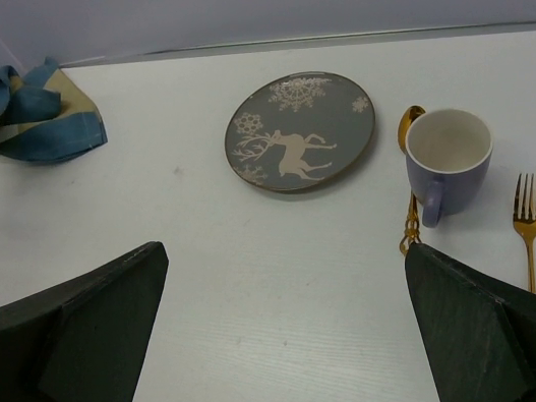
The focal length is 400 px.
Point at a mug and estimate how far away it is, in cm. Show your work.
Pixel: (448, 139)
Opposite edges: (449, 109), (449, 214)
Size in pixels = 214 − 109 = 105 px
True size ≈ 11.1 cm
Depth = focal length × true size / size in pixels = 400 × 11.1 / 105 = 42.3 cm
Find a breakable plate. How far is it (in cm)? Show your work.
Pixel: (303, 128)
Opposite edges: (231, 165), (367, 97)
Size in pixels = √((367 − 231)² + (165 − 97)²) = 152 px
True size ≈ 20.9 cm
Depth = focal length × true size / size in pixels = 400 × 20.9 / 152 = 55.0 cm
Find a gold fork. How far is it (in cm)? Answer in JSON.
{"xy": [527, 208], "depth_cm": 42.3}
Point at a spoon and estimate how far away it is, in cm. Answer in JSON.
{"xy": [412, 226], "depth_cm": 45.0}
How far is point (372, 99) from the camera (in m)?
0.57
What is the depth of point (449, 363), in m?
0.11
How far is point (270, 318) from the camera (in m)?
0.44
